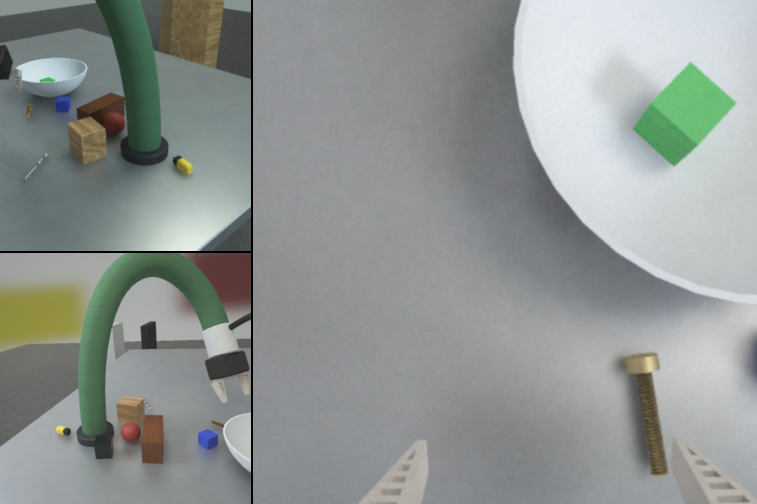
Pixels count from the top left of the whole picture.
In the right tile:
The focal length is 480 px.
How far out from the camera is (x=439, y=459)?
216 millimetres

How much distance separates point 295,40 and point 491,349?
0.181 metres

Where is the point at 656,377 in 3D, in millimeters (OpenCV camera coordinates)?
(72, 59, 224)

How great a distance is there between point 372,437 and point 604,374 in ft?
0.357

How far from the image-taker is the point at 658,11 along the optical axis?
0.242 metres

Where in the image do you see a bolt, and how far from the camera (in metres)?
[649,407], 0.212 metres

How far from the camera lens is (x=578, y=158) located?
0.728 ft

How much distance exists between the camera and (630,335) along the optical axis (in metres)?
0.227

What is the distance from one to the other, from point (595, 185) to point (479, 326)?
85mm

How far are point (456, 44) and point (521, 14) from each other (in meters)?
0.071

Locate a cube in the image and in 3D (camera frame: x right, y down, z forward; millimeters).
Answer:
(683, 114), at (80, -61, 212)

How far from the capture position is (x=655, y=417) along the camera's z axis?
21.2cm

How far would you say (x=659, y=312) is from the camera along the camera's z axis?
0.753ft

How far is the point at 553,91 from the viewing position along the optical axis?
21.7cm

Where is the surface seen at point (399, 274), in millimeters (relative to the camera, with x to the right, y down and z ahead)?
(-49, 10, 229)

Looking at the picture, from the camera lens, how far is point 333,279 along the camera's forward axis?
22.8 cm
